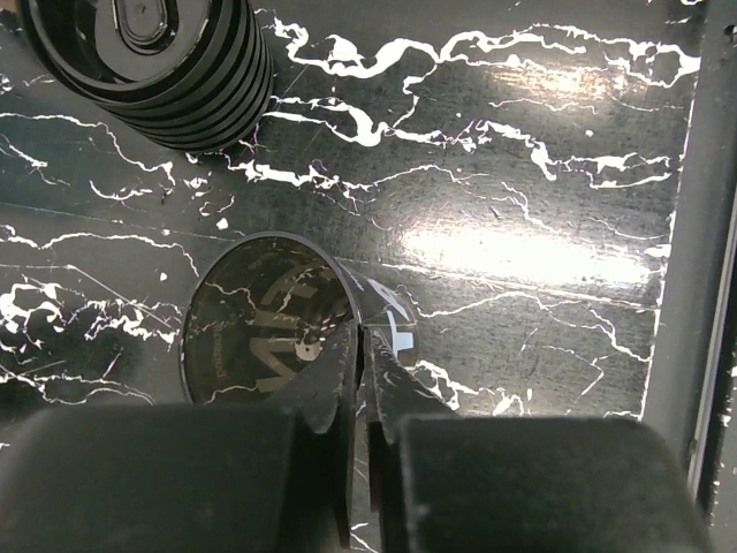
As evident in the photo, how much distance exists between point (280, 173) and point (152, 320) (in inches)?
4.67

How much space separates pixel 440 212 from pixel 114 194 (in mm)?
198

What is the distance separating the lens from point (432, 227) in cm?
26.0

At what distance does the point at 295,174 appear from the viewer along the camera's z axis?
265mm

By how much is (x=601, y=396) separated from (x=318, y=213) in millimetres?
194

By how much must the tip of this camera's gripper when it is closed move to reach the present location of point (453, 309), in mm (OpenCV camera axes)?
(50, -3, 110)

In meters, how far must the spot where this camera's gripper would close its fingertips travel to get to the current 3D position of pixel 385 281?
0.114

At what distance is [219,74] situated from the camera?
195 mm

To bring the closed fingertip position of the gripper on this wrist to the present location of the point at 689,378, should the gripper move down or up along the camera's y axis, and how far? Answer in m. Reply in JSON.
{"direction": "down", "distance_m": 0.036}

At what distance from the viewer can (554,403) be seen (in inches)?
10.06

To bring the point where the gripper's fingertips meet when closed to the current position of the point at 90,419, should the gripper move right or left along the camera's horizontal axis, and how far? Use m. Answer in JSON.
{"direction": "left", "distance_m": 0.019}

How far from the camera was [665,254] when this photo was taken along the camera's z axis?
0.251 metres

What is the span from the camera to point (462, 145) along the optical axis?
0.847 feet

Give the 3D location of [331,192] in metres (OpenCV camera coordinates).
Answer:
(-0.023, -0.051, 0.264)

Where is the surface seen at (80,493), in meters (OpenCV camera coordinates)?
(-0.020, 0.015, 0.030)

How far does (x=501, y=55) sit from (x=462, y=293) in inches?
5.45

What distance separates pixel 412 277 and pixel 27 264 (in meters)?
0.240

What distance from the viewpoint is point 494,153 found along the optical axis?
10.11 inches

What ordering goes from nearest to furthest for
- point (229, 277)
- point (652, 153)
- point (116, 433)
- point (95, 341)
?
1. point (116, 433)
2. point (229, 277)
3. point (652, 153)
4. point (95, 341)

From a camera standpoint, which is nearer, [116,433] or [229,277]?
[116,433]

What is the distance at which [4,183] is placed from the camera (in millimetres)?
279

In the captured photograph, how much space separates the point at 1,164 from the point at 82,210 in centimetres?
6.1

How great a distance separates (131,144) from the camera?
0.893 ft

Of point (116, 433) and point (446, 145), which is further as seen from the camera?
point (446, 145)

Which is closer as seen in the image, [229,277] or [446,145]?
[229,277]

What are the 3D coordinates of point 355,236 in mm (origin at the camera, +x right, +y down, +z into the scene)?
(-9, -26, 263)

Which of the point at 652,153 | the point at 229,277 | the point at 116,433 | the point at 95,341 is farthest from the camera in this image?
the point at 95,341
